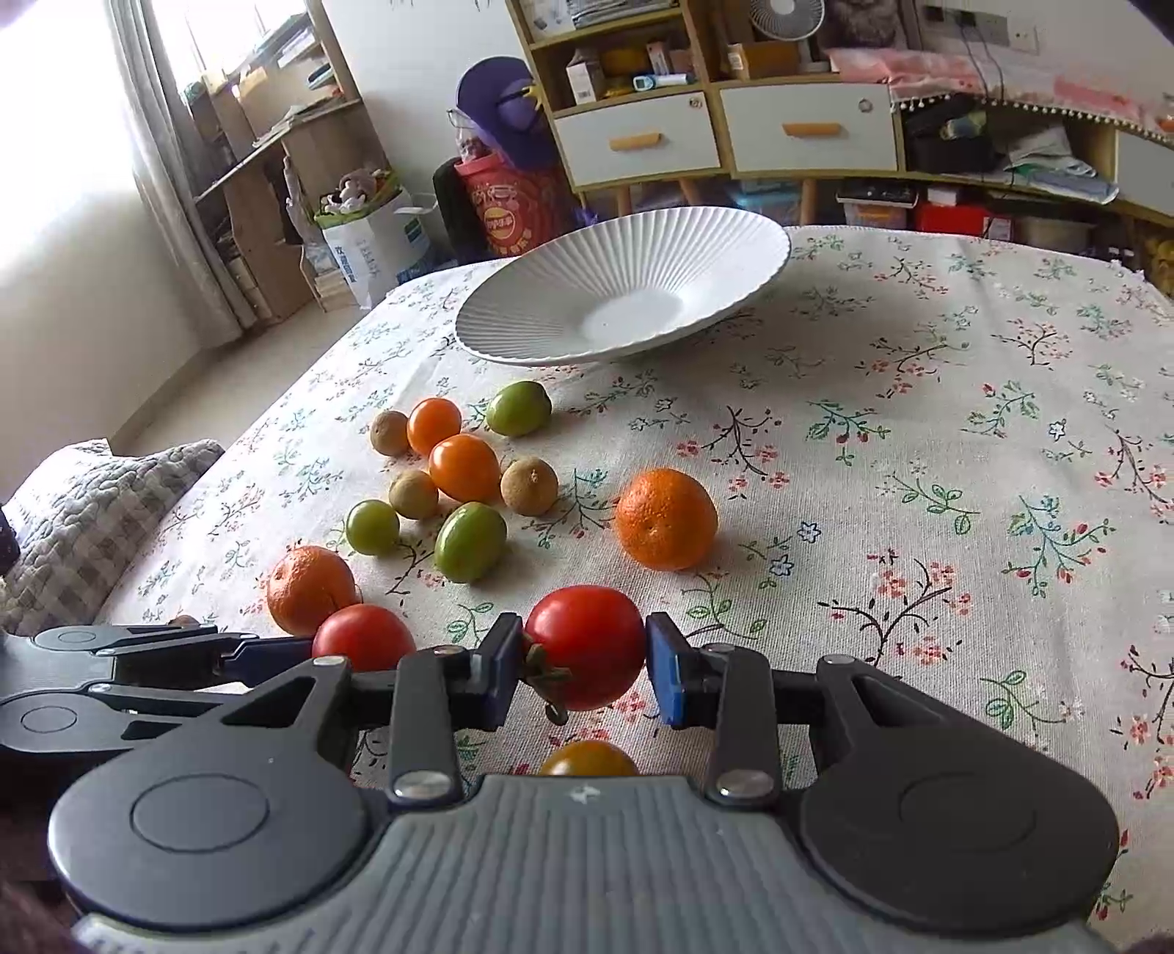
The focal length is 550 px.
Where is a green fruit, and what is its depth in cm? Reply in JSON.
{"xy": [470, 541], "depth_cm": 21.2}
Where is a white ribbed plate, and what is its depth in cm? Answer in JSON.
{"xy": [633, 282], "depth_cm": 35.2}
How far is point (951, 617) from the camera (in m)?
0.148
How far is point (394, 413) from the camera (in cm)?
30.5
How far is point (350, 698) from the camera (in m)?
0.082
